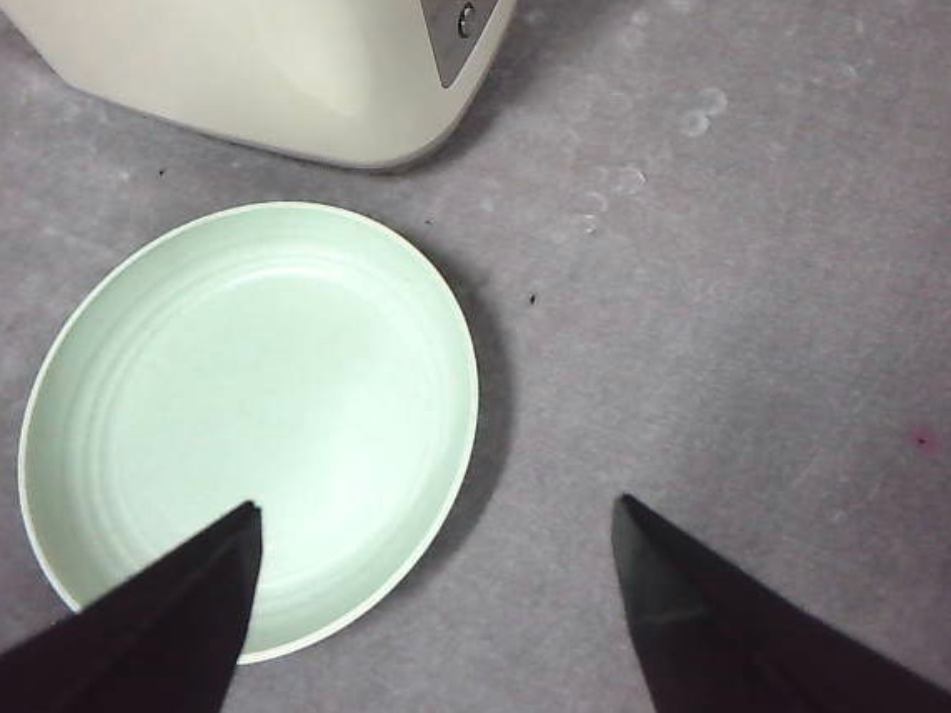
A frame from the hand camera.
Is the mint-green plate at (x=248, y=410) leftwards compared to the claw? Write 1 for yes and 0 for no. 1
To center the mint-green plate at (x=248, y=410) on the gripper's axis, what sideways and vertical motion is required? Move the gripper 3.4 inches to the left and 3.1 inches down.
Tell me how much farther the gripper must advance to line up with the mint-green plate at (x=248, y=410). That'd be 7.9 inches.
